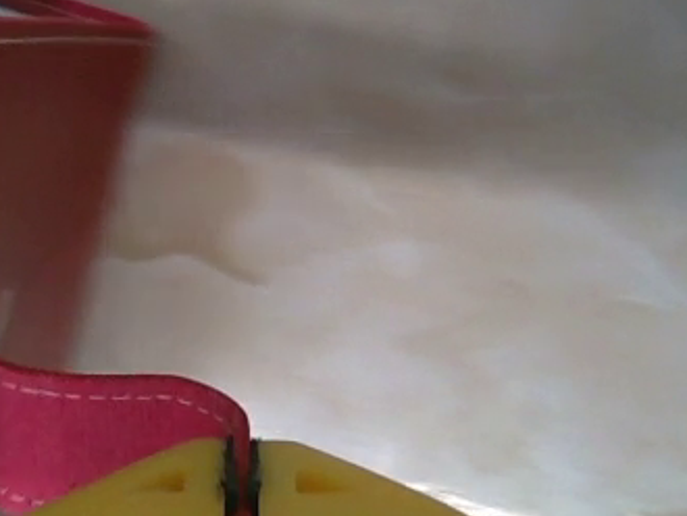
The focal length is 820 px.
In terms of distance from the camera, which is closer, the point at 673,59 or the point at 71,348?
the point at 673,59

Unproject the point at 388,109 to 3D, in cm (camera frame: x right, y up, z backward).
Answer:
(0.8, 2.8, -15.2)

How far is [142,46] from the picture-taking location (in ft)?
0.510

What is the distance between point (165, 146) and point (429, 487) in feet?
0.277

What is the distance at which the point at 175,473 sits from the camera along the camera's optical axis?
8.3 centimetres

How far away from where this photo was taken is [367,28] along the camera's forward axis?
149 millimetres

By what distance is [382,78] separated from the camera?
0.150m

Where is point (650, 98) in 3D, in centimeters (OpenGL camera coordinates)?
(5.2, 2.7, -14.4)

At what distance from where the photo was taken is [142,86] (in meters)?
0.158

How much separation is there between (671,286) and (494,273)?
0.097ft

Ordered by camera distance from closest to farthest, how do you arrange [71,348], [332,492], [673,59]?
[332,492] < [673,59] < [71,348]

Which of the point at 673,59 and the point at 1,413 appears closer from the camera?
the point at 1,413

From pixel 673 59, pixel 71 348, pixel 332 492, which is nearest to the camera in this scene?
pixel 332 492

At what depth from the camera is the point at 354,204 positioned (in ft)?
0.514

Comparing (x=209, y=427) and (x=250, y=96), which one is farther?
(x=250, y=96)

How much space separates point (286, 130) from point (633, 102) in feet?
0.201

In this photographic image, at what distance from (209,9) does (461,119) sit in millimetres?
52

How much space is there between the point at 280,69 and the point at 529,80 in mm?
45

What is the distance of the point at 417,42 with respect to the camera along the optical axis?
0.148 metres

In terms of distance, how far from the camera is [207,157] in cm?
15.9

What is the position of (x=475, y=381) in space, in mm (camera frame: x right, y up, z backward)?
(24, -23, -161)

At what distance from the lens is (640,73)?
0.143m
